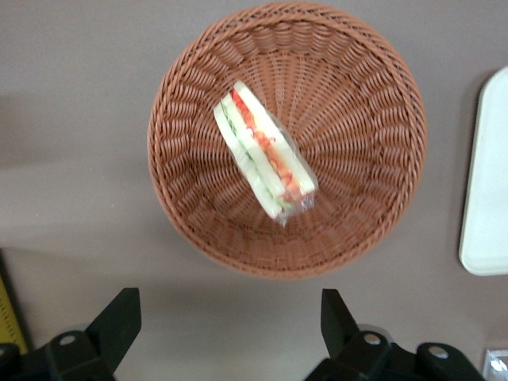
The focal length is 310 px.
In image terms, is the basket at (325, 73) left of the end effector? Write 1 for yes and 0 for no. Answer: 0
I need the approach-axis distance from the fingertips to the basket at (325, 73). Answer: 20.2cm
